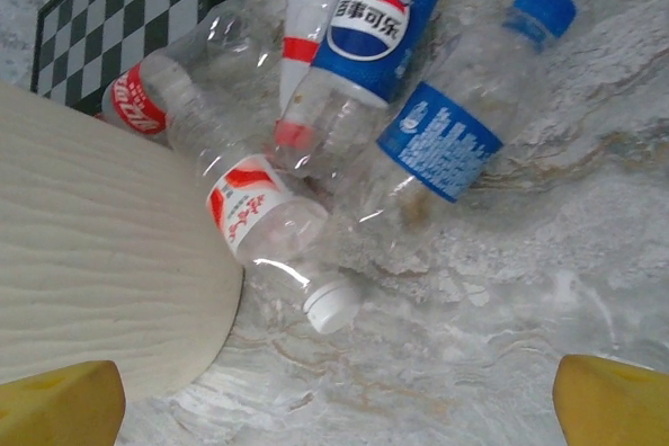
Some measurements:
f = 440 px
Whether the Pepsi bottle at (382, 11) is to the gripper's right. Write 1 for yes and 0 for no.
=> 1
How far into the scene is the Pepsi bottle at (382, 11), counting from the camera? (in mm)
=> 255
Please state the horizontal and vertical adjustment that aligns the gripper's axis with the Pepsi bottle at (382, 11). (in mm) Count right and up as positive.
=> [27, 70]
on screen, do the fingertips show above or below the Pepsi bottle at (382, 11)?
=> below
